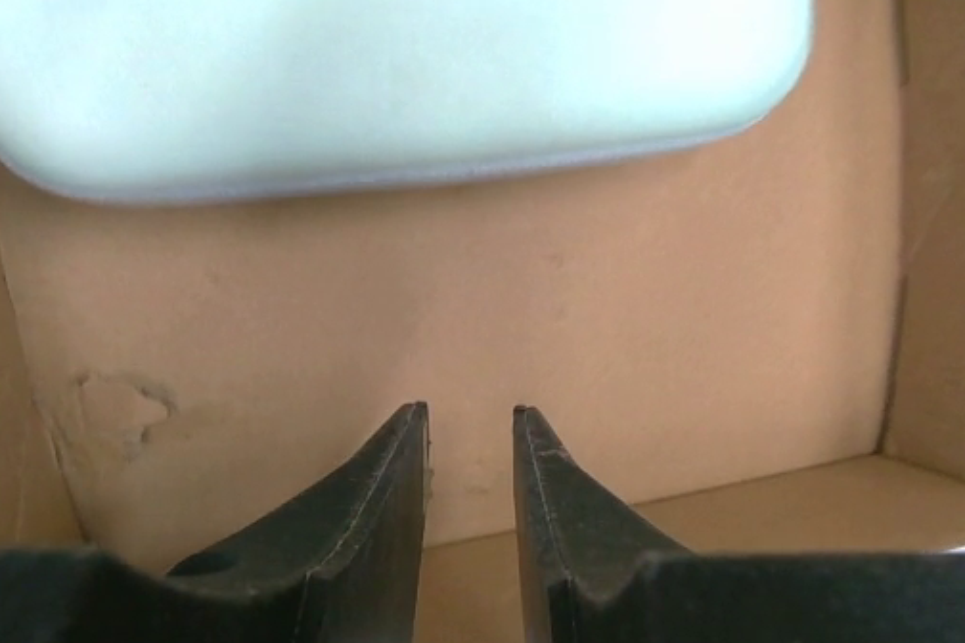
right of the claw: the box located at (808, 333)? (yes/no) Yes.
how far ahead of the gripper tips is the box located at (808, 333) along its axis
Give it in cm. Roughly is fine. ~7 centimetres.
